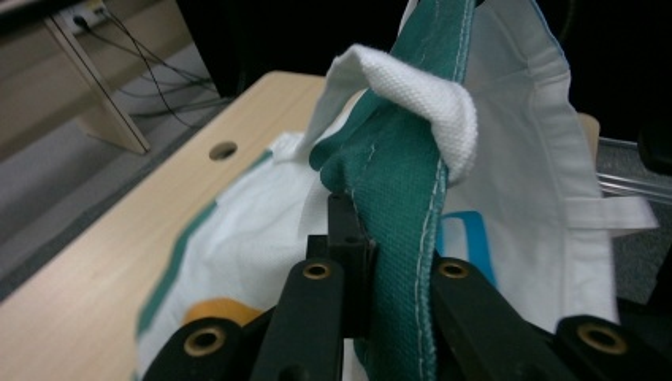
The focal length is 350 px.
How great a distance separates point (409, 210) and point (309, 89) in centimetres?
59.9

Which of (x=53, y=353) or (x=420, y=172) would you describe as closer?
(x=420, y=172)

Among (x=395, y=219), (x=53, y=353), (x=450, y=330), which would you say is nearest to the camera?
(x=450, y=330)

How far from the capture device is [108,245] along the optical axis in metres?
0.444

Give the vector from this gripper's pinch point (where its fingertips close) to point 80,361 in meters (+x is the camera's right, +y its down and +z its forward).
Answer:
(-0.267, 0.163, 0.229)

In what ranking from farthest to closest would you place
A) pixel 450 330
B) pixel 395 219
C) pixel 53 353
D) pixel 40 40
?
pixel 40 40 > pixel 53 353 > pixel 395 219 > pixel 450 330

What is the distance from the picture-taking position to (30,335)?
37.0 centimetres

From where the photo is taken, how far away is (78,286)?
40.6cm

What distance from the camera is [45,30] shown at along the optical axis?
131.1cm

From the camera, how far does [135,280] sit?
40.1 centimetres

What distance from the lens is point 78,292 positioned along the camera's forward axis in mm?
399

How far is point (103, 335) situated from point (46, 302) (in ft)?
0.334

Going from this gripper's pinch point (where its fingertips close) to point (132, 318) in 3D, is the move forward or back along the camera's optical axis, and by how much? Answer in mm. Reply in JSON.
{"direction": "forward", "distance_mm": 254}

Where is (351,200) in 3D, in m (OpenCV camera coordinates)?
(0.005, 0.003, 0.116)

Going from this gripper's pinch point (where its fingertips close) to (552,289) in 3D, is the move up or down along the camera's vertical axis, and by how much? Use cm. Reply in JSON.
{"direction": "down", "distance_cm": 6.5}

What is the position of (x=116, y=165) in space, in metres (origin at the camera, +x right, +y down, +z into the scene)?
(-1.069, -0.121, 1.663)

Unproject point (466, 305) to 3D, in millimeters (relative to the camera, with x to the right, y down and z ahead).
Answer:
(24, 21, 63)

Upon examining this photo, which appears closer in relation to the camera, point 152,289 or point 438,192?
point 438,192

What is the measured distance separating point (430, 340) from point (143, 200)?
521mm

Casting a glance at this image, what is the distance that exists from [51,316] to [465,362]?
48.4 centimetres

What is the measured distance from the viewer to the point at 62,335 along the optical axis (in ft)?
1.194

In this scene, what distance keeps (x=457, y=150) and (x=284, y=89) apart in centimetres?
62.1

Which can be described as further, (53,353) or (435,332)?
(53,353)

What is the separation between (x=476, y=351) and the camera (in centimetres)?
5.2

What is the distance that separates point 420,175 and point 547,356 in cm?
4.8

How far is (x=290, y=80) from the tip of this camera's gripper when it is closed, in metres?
0.620

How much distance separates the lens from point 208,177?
0.513 m
